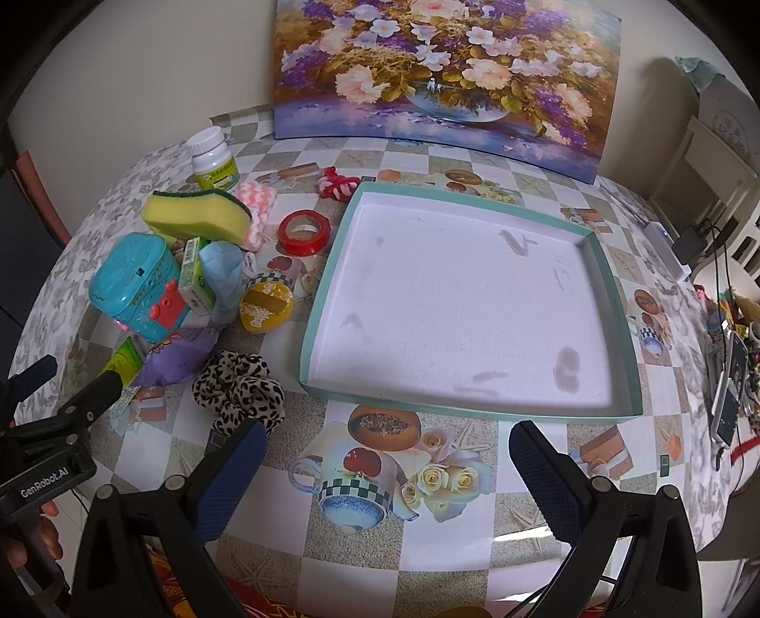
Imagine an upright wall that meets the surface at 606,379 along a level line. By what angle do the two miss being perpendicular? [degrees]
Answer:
About 2°
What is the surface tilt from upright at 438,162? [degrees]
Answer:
About 90°
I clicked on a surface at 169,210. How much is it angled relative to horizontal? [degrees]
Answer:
About 38°
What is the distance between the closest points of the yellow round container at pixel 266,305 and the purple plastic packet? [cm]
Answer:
About 2.3 cm
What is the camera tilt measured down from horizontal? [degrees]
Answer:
About 58°
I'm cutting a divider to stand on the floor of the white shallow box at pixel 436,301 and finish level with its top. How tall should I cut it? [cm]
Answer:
About 2.2 cm
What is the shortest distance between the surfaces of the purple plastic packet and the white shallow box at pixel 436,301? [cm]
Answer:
About 7.2 cm
